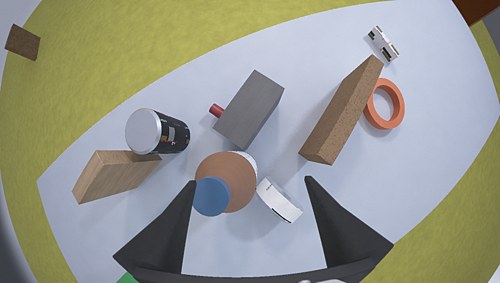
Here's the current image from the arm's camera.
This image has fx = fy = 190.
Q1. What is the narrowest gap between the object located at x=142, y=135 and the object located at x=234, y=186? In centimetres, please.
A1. 7.3 cm

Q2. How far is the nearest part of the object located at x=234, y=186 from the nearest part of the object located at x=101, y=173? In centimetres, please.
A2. 12.2 cm

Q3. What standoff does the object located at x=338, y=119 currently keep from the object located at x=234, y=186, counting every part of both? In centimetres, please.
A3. 7.8 cm

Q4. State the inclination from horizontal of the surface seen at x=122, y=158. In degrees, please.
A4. 90°

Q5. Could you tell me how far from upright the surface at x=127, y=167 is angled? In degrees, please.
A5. 0°

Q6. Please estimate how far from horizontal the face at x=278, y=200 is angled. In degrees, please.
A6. 16°

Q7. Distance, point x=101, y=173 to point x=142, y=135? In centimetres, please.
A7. 8.0 cm

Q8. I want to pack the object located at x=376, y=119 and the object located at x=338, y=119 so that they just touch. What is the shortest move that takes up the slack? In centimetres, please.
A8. 2.5 cm

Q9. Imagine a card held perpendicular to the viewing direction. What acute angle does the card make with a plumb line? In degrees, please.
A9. 86°

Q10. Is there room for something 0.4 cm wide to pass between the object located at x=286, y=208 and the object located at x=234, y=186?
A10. Yes

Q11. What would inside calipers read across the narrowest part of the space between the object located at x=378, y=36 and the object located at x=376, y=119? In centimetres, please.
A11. 6.4 cm

